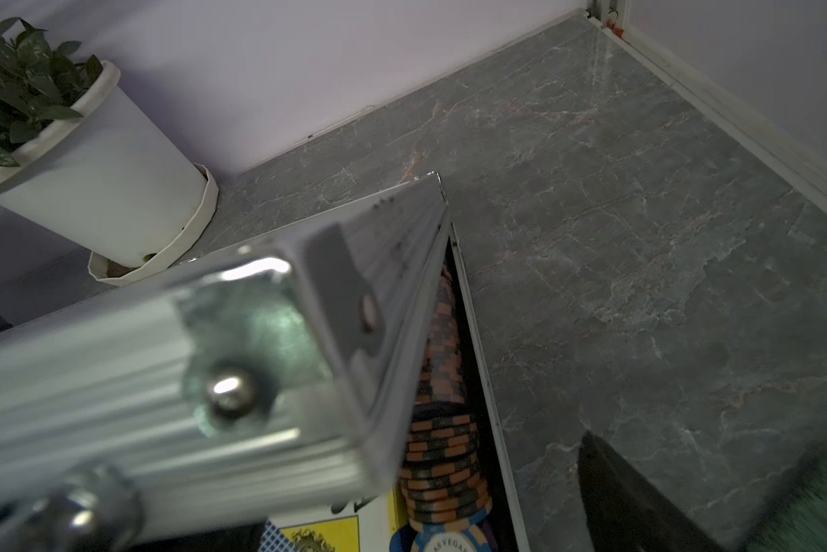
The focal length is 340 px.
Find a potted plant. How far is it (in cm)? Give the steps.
Position in the image: (50, 145)
Endpoints: (36, 222), (100, 61)
Span in the image = sqrt((100 - 36)**2 + (222 - 61)**2) = 173 px
Actual span ~ 14.8 cm
Distance from the camera = focal length * actual span / span in the image = 340 * 14.8 / 173 = 29.1 cm
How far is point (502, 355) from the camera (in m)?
0.211
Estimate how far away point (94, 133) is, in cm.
28.8
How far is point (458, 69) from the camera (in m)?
0.390
